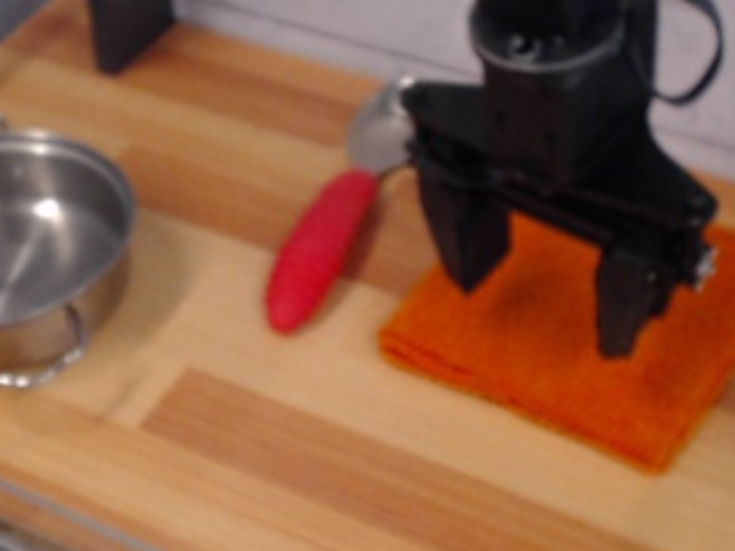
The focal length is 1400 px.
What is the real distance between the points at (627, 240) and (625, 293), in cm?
1.6
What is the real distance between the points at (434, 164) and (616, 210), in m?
0.06
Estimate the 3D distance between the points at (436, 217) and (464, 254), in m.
0.02
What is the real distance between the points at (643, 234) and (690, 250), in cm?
1.3
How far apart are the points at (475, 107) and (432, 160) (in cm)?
2.1
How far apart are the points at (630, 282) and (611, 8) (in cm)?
7.6
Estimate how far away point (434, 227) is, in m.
0.43
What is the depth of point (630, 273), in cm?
38.6
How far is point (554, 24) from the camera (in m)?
0.35
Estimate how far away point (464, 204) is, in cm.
42.6
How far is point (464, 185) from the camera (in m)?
0.42
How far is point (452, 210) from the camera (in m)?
0.42
